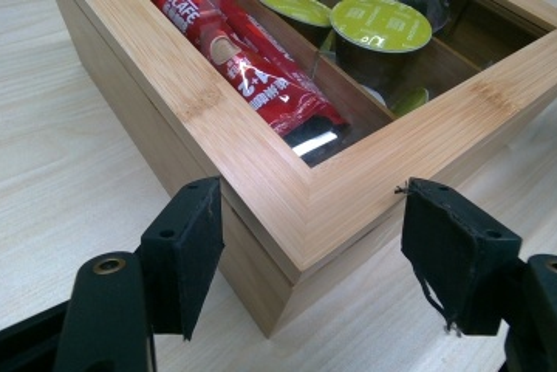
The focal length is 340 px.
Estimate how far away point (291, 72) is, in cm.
15.6
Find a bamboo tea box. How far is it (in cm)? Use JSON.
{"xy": [310, 202], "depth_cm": 9.8}
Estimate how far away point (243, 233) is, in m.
0.09
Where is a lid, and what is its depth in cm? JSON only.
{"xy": [381, 25], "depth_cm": 17.0}
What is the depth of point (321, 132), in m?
0.15
